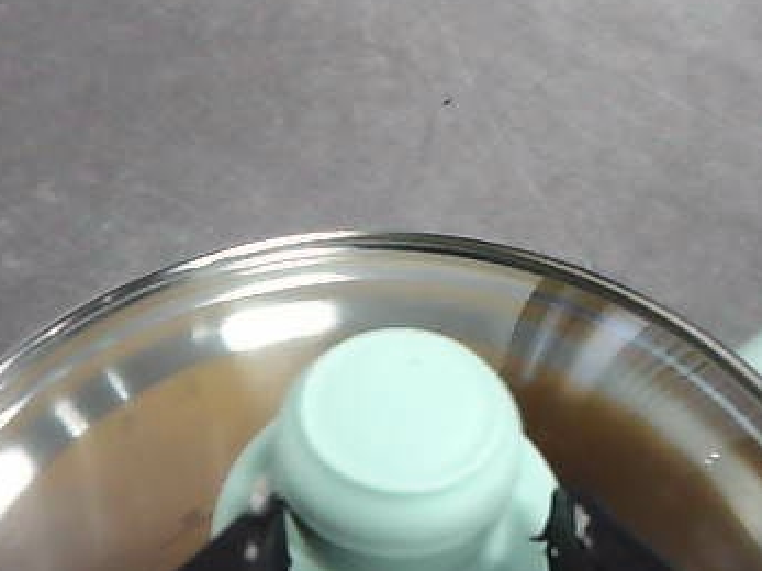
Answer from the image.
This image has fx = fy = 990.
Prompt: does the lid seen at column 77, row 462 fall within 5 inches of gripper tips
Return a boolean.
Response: true

